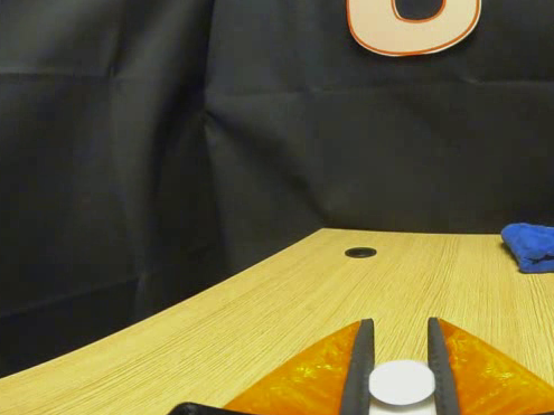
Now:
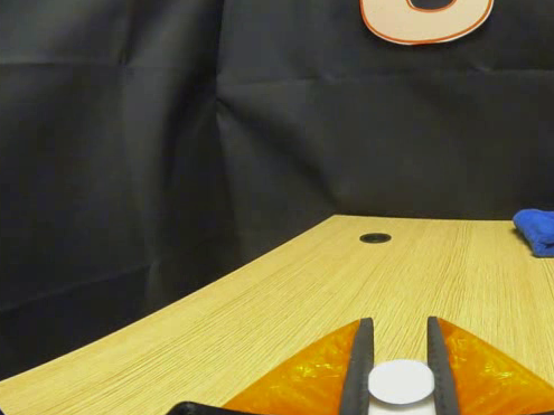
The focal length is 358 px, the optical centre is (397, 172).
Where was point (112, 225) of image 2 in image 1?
[100, 236]
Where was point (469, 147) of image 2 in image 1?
[456, 159]
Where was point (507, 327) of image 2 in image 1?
hidden
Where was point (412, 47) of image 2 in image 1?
[399, 58]
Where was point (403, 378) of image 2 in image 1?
on the gripper
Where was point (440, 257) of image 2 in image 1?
[424, 272]
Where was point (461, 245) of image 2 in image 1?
[447, 259]
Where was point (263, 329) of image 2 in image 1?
[239, 343]
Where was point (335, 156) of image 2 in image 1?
[322, 168]
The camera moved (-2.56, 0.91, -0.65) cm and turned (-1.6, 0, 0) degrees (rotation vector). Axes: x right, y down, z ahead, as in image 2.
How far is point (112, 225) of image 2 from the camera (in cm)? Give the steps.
Match in image 1: (100, 236)
Lens distortion: too large to triangulate
Depth ≈ 42.3 cm
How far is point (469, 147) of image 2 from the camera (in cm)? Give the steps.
Match in image 1: (456, 159)
Lens distortion: small
With the camera's turn undone = (456, 159) rotated by (1.6, 0, 0) degrees = (456, 149)
Parallax in x = 456 - 469 = -13 px
Pixels from centre = 456 - 397 = 59 px
Depth = (focal length × move right - pixels from centre × move ahead) / parallax = (358 × (-2.56) - 59 × (-0.65)) / (-13) = (-916.48 - (-38.35)) / (-13) = -878.13 / (-13) = 67.5 cm
